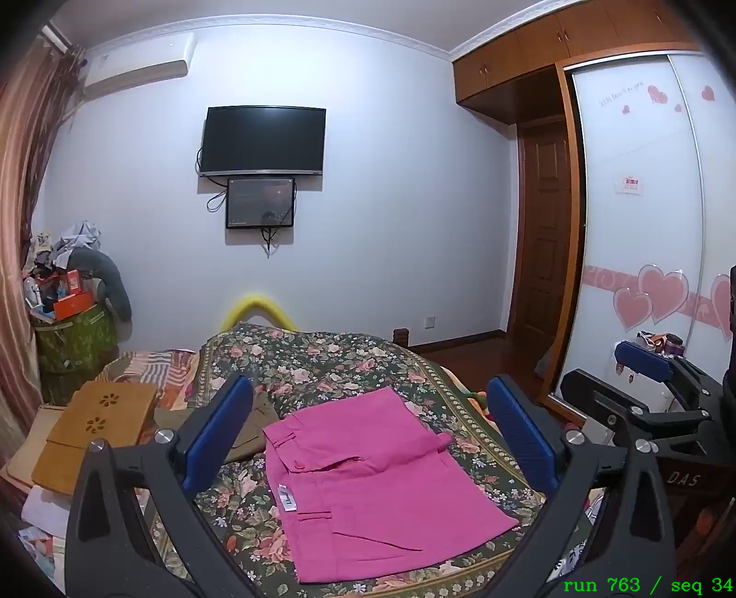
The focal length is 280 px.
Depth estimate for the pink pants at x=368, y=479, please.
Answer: 41 cm
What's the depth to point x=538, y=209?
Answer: 199 cm
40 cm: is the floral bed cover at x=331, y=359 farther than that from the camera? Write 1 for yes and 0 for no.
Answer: 1
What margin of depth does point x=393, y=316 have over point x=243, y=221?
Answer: 60 cm
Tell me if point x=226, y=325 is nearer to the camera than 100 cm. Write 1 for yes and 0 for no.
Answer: 0
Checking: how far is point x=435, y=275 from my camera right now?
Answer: 210 cm
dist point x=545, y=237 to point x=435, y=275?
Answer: 101 cm
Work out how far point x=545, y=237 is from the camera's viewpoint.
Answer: 197 cm
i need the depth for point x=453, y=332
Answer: 232 cm
